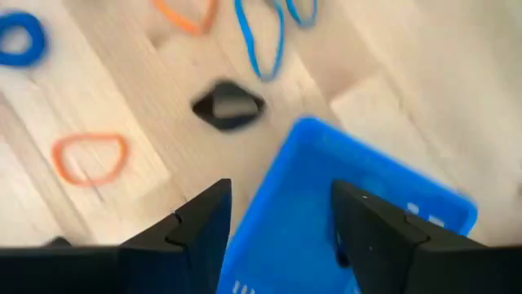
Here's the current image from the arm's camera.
What forward distance along the tool axis separates the fingertips from the small dark clip located at column 227, row 104, in cm? Digits only. -> 11.3
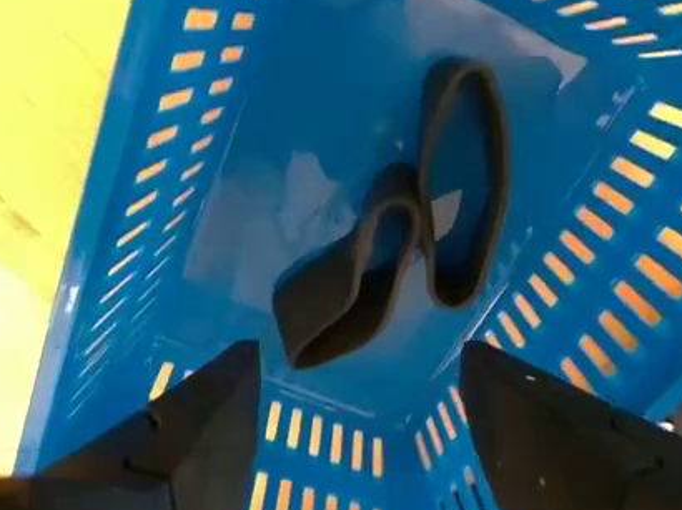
What forward distance along the tool axis separates the fingertips from the blue bin located at column 619, row 161, in cm? Digits only. -> 3.5
